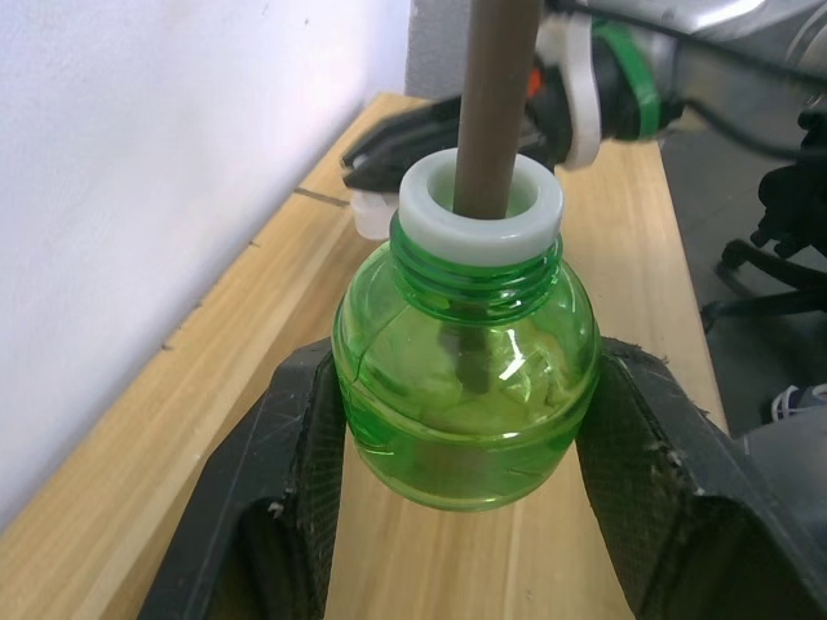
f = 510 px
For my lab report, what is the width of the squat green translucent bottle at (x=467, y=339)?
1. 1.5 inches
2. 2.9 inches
1.
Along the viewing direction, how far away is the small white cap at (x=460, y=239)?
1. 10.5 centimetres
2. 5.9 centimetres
2.
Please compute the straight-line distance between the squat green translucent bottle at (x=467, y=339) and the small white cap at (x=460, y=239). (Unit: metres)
0.015 metres
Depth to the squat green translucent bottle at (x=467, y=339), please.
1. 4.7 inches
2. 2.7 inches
2.
